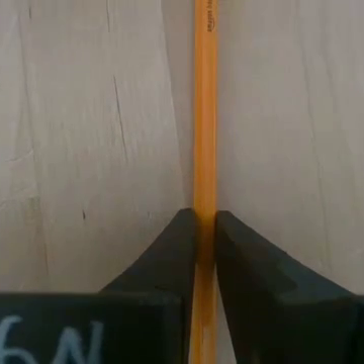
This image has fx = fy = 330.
measured fingertip distance to the orange pencil at (203, 120) ... 4.0 cm.
